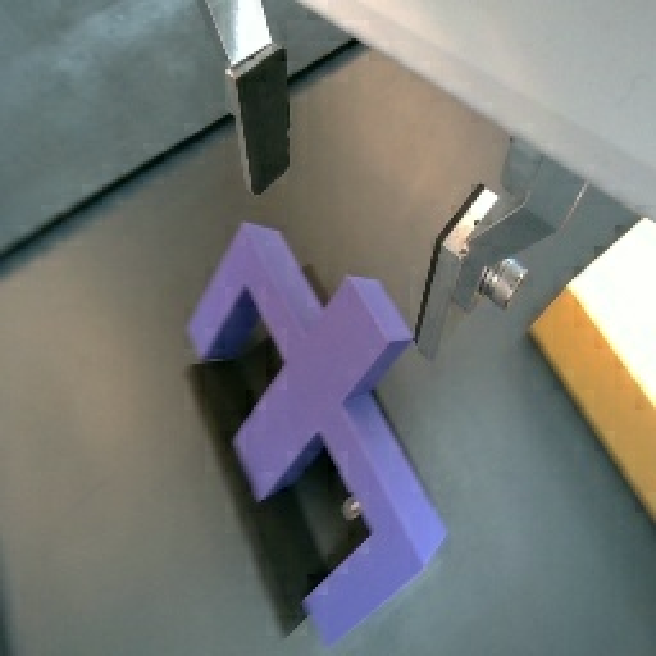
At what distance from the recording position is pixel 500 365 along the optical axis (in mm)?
265

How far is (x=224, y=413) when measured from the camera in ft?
0.756

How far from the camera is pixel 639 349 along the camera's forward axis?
0.209 m

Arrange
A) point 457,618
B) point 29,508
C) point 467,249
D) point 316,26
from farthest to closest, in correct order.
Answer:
point 316,26 > point 29,508 > point 457,618 > point 467,249

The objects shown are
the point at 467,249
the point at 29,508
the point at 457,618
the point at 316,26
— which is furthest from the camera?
the point at 316,26

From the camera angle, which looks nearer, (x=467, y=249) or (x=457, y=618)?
(x=467, y=249)

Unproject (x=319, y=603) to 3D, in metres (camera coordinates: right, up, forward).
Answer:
(-0.001, -0.101, 0.194)

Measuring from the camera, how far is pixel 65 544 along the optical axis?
0.790 ft

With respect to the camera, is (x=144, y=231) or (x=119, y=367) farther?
(x=144, y=231)

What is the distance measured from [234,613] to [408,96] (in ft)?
1.025

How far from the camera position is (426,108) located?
327 millimetres

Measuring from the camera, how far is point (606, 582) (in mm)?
227

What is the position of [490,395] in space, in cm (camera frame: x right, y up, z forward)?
(11.0, -3.3, 25.9)

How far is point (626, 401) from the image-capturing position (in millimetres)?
217

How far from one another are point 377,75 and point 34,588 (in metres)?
0.367

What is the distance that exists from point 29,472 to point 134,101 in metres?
0.207

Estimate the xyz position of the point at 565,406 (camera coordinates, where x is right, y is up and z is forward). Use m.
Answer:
(0.157, -0.038, 0.256)

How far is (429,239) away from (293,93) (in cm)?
14.9

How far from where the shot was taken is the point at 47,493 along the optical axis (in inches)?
9.82

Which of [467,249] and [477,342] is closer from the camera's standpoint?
[467,249]

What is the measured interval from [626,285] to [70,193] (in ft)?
1.215

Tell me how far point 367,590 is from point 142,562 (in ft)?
0.464

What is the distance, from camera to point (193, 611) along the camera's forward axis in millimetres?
228
